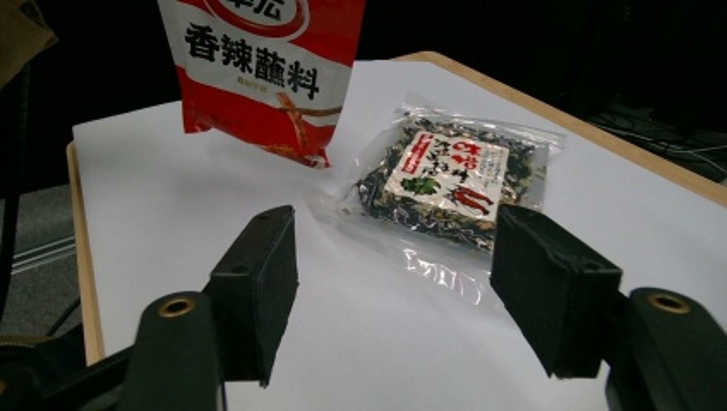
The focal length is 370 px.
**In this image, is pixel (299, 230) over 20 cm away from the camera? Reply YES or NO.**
YES.

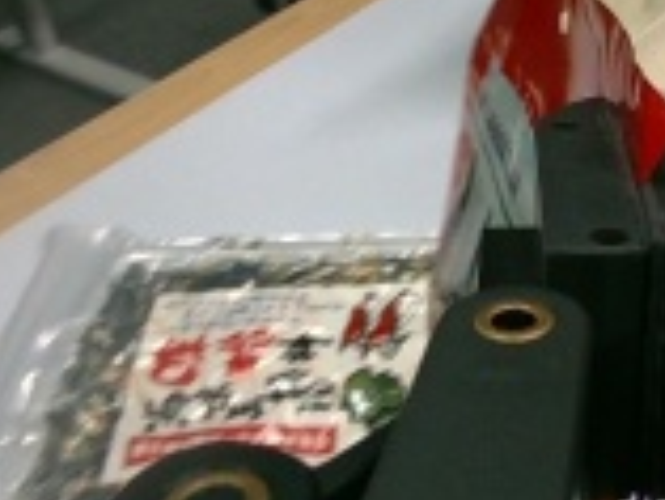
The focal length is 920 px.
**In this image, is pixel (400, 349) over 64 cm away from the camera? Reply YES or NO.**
NO.

